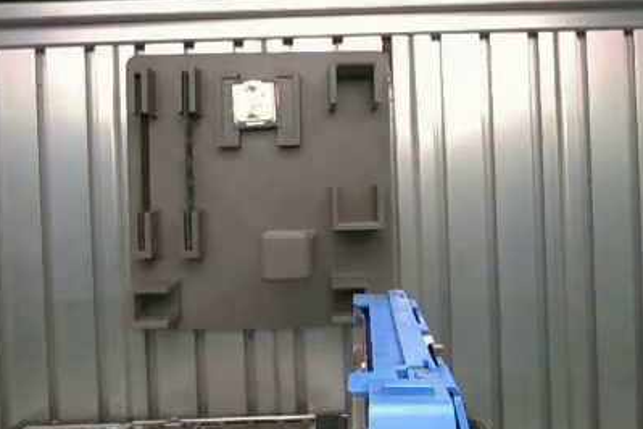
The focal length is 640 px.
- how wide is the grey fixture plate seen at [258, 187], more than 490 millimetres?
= Nope
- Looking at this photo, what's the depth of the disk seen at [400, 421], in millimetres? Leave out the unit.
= 123
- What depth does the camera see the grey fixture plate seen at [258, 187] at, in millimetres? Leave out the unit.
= 506
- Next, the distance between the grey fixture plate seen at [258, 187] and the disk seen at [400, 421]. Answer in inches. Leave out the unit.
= 15.6
